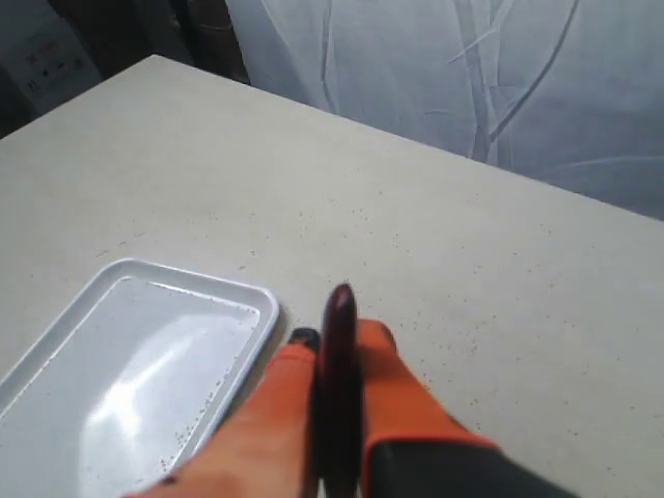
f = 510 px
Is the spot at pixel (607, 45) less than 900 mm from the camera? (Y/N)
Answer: Y.
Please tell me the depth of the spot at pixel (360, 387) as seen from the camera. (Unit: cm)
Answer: 9
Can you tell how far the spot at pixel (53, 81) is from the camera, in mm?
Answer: 1098
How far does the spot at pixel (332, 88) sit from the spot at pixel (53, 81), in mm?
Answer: 676
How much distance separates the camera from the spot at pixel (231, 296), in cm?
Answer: 44
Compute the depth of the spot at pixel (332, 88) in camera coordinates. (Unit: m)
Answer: 0.79
